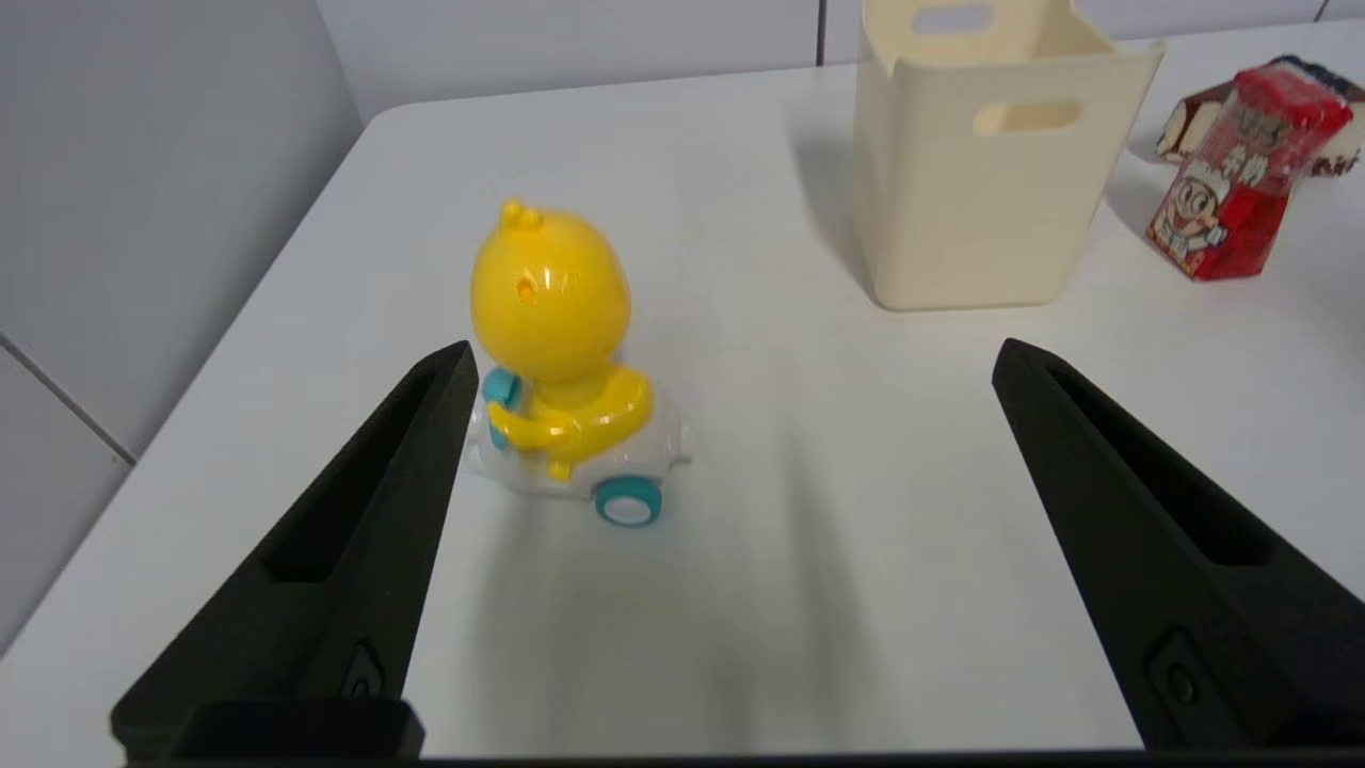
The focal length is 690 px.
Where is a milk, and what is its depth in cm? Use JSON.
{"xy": [1225, 180], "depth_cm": 31.8}
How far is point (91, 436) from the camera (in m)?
0.301
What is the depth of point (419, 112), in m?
0.565
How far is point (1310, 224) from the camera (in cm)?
37.1
